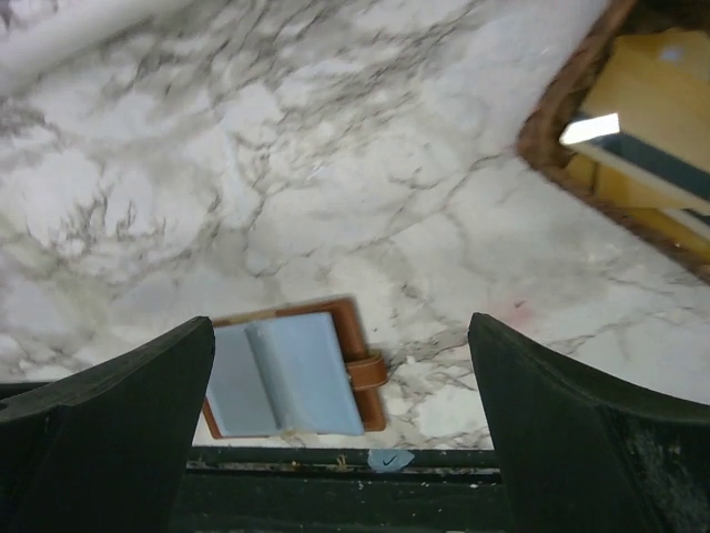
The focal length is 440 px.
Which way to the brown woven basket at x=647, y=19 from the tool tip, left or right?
right
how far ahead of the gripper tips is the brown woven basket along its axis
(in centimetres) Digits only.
14.8
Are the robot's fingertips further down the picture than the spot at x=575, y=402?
no
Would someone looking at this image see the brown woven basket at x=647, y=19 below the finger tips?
no
